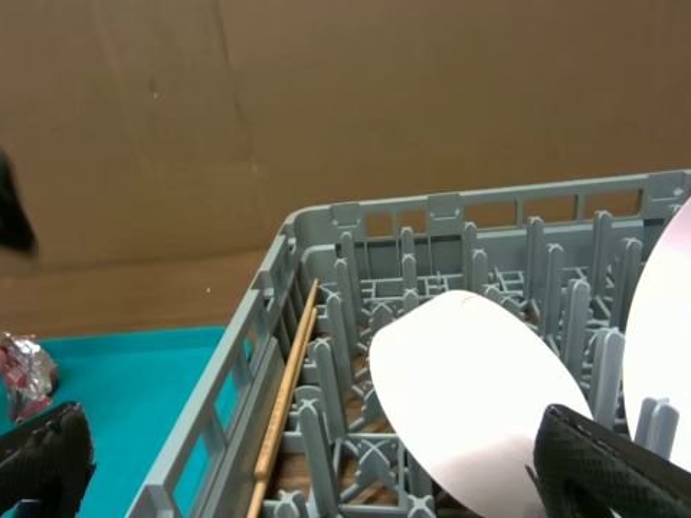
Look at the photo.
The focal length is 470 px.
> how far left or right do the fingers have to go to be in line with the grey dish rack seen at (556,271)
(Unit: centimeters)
right 19.1 cm
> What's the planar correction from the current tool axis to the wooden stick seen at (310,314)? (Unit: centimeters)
left 0.3 cm, down 14.9 cm
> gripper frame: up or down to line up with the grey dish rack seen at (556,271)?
down
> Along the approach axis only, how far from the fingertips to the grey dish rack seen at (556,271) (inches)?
around 10.1 in
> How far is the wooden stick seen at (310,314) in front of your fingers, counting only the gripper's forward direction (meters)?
around 0.287 m
